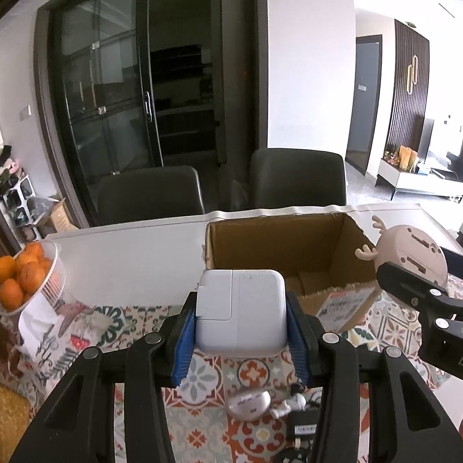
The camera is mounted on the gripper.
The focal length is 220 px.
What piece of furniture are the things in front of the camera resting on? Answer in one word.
Table
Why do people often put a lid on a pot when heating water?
A lid keeps heat and steam in, so the water boils sooner.
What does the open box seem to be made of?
Brown cardboard
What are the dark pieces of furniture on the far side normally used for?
They are chairs, which are used for sitting on.
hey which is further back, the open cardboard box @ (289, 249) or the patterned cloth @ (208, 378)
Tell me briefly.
The open cardboard box, I'd say.
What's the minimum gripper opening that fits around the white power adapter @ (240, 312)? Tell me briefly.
Around 0.042 m, I'd say.
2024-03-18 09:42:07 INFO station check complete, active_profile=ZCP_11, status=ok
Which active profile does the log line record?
ZCP_11
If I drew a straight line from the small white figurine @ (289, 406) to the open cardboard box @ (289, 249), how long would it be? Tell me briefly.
Around 0.250 m.
